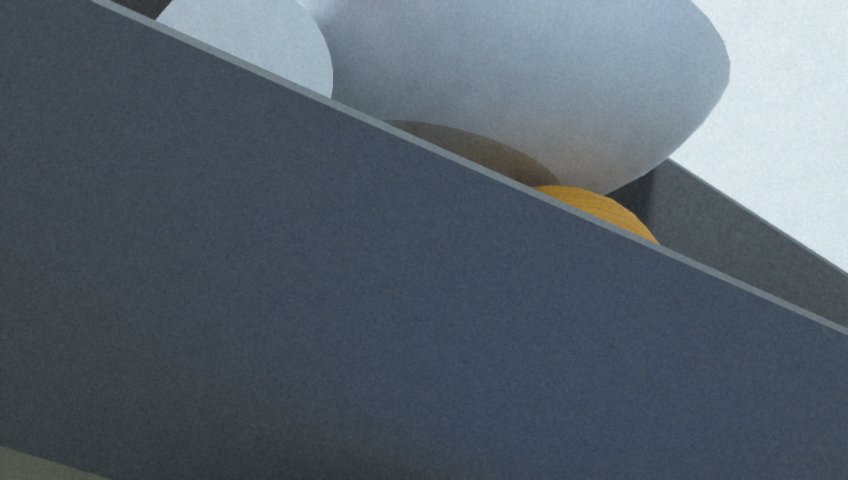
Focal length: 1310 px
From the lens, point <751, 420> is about 0.256 m away.
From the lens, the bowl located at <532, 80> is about 0.323 m away.
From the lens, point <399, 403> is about 0.235 m away.
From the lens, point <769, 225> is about 0.432 m away.
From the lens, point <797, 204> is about 3.151 m away.
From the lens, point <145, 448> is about 0.226 m away.
